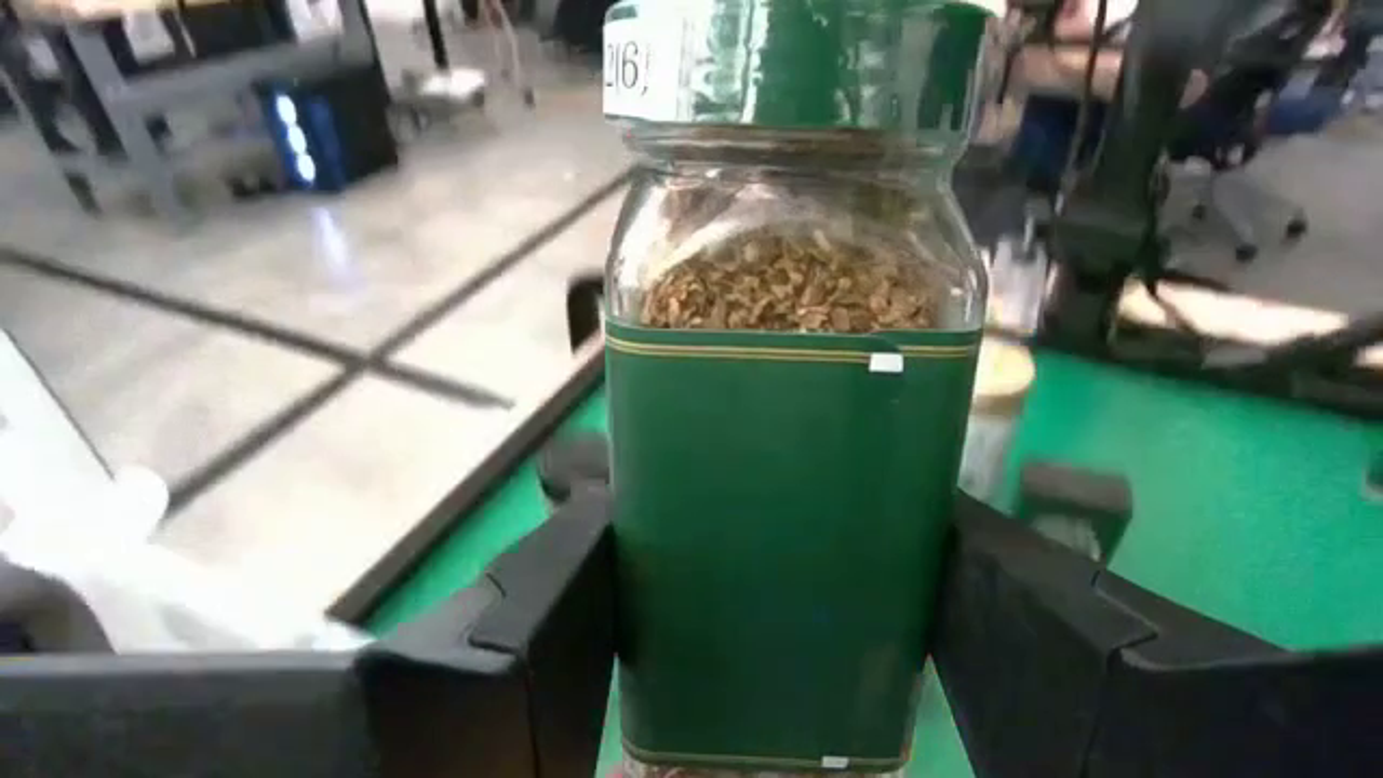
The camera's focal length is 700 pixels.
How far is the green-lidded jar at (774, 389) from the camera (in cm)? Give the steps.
True span ≈ 4.1 cm
Edge pixels: (608, 389), (969, 389)
Span in pixels = 969 − 608 = 361 px
Depth = focal length × true span / span in pixels = 700 × 4.1 / 361 = 8.0 cm
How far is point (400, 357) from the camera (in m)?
2.169
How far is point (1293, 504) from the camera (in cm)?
48.5
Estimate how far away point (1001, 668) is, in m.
0.074
